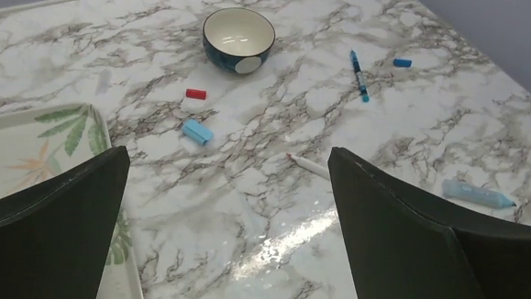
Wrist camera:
Input: what sideways move puts the gripper in line with the red-tipped white pen seen at (307, 164)?
Options: right: 9 cm | left: 9 cm
Output: right: 9 cm
Input: teleop check: sideways distance from claw to the blue cap seen at (193, 129)?
Options: left: 6 cm | right: 6 cm
Output: left: 6 cm
Input: Estimate the distance from the camera to the red-tipped white pen seen at (307, 164).
Options: 49 cm | 18 cm | 29 cm | 83 cm
Output: 49 cm
Input: what is distance of the blue cap seen at (193, 129) to the camera
Options: 27 cm | 49 cm
Output: 49 cm
